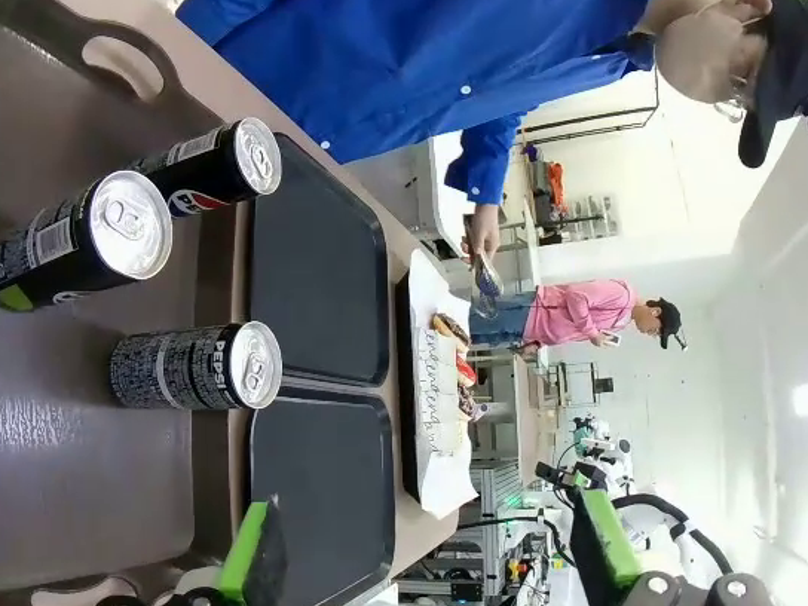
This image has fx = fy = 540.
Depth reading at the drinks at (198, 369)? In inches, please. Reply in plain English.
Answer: From the viewpoint of this photo, the drinks at (198, 369) is 11.5 in away.
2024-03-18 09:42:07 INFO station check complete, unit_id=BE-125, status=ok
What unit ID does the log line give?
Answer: The unit ID is BE-125.
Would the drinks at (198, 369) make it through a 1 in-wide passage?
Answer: No
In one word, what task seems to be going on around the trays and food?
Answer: Serving
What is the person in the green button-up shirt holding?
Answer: The button-up shirt is blue, not green, and the person wearing it is holding what looks like a pair of tongs.
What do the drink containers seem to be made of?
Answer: They seem to be made of metal.
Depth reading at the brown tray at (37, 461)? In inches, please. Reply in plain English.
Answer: The camera sees the brown tray at (37, 461) at a depth of 10.5 in.
